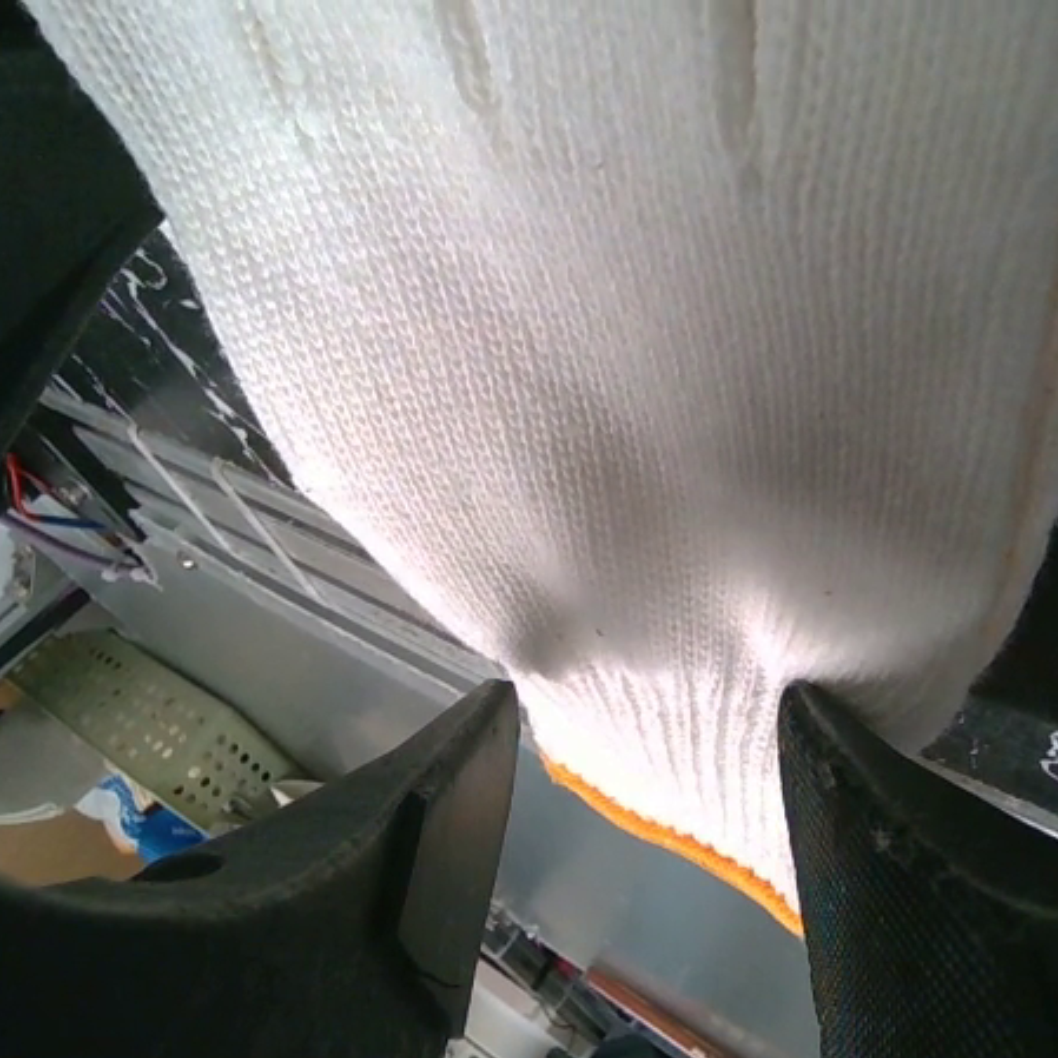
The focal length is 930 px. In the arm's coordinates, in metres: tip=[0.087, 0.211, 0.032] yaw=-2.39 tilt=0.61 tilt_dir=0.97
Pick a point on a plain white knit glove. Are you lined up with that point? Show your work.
Plain white knit glove: at (670, 323)
Going straight down, the gripper lands at: (648, 697)
Gap right in the picture ≈ -0.001 m
Gap up in the picture ≈ 0.071 m
Picture right, in the arm's axes = (cos(yaw), sin(yaw)) = (cos(-2.39), sin(-2.39)) = (-0.731, -0.683)
Picture up, in the arm's axes = (-sin(yaw), cos(yaw)) = (0.683, -0.731)
Move = gap right × picture right + gap up × picture up = -0.001 × (-0.731, -0.683) + 0.071 × (0.683, -0.731) = (0.049, -0.051) m
Target = tip + move = (0.087, 0.211) + (0.049, -0.051) = (0.136, 0.160) m
Length of the move = √(0.049² + (-0.051)²) = 0.071 m
Lined up (within 0.02 m)? 0.071 ≥ 0.02, so no
